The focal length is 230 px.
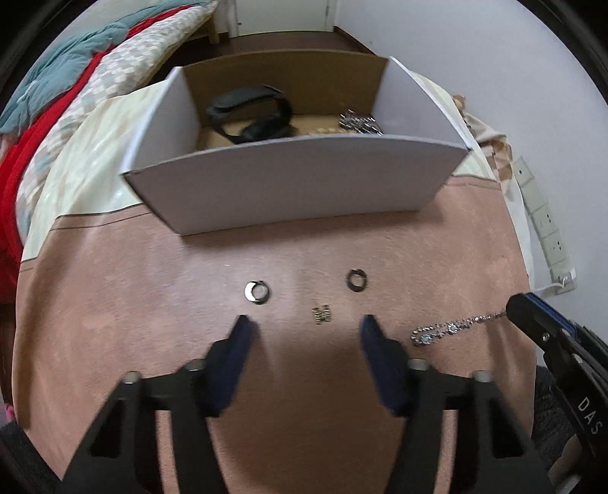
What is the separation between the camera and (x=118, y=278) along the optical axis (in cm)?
12.6

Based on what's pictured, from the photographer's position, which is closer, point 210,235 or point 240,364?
point 240,364

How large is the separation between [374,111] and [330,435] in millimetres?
257

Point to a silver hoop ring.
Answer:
(258, 293)

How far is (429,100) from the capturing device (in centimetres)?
11.1

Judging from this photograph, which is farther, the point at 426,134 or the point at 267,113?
the point at 267,113

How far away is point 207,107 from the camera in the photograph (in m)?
0.158

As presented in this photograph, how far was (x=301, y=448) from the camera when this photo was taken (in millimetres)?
101

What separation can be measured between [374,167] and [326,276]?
0.221ft

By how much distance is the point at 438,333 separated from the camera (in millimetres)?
128

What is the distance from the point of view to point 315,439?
0.104 metres

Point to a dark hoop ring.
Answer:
[356, 281]

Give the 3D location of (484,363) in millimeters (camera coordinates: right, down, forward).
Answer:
(131, 78, 120)

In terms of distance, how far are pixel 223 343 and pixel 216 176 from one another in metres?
0.073

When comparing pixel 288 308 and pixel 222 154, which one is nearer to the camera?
pixel 222 154

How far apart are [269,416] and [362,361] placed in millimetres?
62

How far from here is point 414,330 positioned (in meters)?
0.129

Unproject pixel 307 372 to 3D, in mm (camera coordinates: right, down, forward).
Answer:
(1, 63, 118)

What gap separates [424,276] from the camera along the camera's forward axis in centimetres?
14.1
